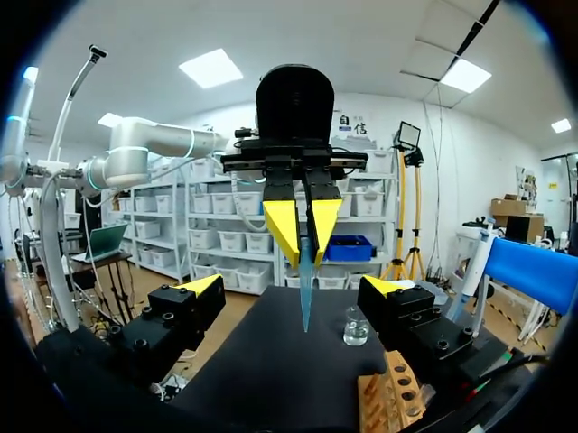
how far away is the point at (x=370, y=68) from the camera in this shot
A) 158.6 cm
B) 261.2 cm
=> A) 158.6 cm
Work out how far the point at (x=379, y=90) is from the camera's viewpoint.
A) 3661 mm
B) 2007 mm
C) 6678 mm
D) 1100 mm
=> B) 2007 mm
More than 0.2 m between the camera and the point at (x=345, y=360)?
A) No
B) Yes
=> B) Yes
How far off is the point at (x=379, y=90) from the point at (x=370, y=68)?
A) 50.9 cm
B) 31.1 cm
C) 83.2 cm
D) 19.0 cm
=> A) 50.9 cm
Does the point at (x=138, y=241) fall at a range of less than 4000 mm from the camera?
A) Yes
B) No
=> A) Yes
